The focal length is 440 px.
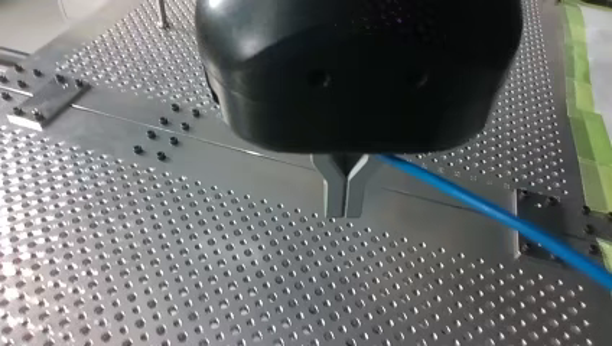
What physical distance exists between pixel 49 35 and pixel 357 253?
2.000 meters

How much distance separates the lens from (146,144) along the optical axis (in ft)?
1.765

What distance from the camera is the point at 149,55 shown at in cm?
67.4

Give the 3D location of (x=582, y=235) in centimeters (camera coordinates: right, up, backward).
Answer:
(30.4, -5.5, -49.4)

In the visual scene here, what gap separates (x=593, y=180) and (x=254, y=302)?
45.1cm

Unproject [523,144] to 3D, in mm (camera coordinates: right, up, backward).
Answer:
(287, 57, -595)

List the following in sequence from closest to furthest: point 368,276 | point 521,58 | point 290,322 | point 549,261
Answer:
point 290,322, point 368,276, point 549,261, point 521,58

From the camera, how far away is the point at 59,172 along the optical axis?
0.497 meters

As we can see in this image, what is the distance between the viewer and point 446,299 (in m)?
0.424

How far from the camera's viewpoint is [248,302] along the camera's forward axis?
1.332ft

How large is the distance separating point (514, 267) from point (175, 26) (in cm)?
63.1

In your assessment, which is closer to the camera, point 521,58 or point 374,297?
point 374,297

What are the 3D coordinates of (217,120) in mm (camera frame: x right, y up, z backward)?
(-125, 88, -582)

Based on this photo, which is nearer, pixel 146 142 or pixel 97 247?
pixel 97 247

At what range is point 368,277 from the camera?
0.433m

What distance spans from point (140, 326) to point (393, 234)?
0.866 ft

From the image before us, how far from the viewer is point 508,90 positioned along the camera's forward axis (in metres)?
0.685

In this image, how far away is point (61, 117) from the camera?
0.560 meters

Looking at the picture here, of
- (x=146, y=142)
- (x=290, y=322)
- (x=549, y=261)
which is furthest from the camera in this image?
(x=146, y=142)

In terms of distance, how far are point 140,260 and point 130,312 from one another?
0.054 metres

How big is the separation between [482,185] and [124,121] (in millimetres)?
456

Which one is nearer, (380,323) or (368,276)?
(380,323)

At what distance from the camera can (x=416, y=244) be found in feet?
1.531
